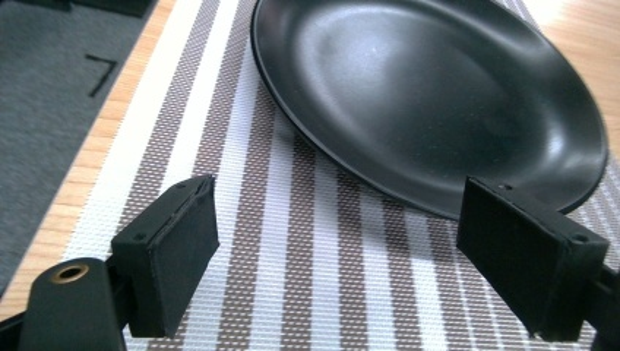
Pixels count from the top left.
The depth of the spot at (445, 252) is 15.0 centimetres.
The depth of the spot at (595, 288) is 6.5 centimetres.
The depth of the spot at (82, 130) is 81.4 centimetres.
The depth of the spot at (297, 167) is 15.6 centimetres.
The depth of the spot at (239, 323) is 11.7 centimetres.
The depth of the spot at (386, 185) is 13.2 centimetres.
